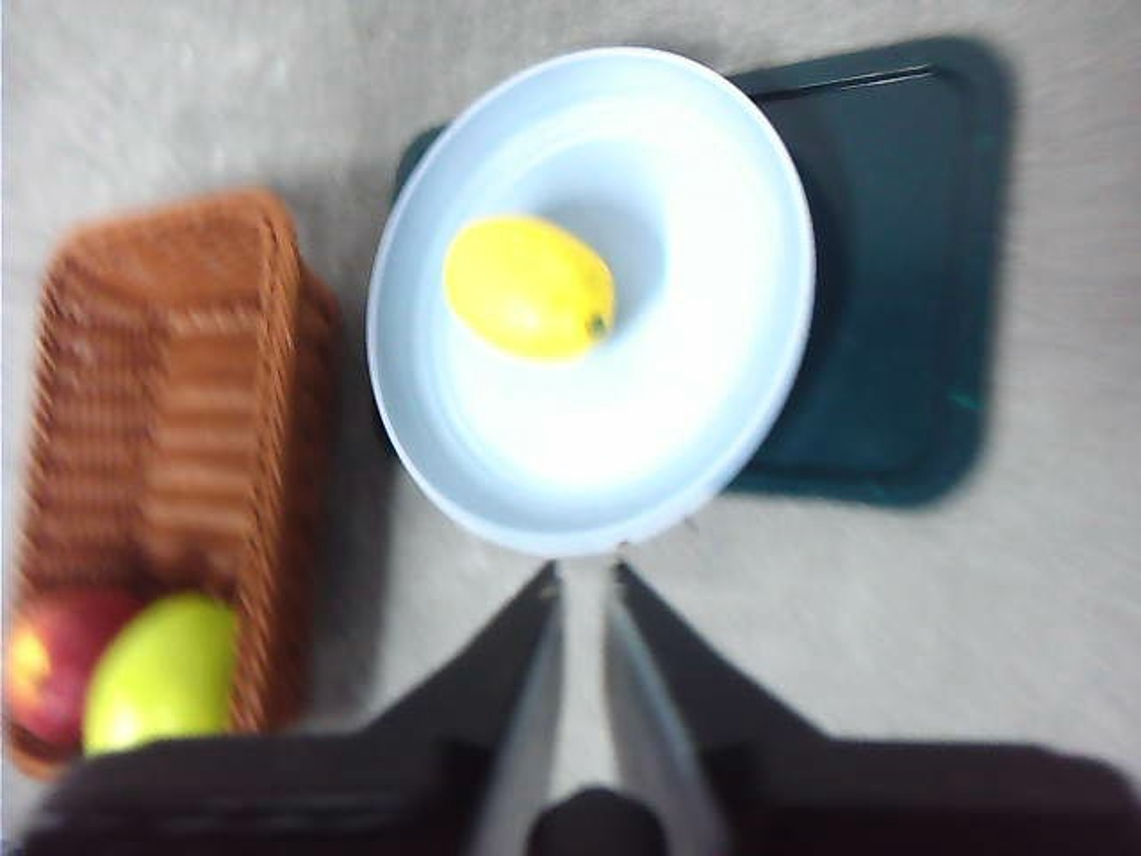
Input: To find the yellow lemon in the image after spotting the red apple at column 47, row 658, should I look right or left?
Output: right
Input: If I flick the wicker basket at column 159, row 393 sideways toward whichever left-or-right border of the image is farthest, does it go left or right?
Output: right
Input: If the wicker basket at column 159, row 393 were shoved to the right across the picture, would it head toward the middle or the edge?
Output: the middle
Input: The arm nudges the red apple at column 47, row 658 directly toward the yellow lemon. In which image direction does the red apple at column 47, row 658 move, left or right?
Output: right
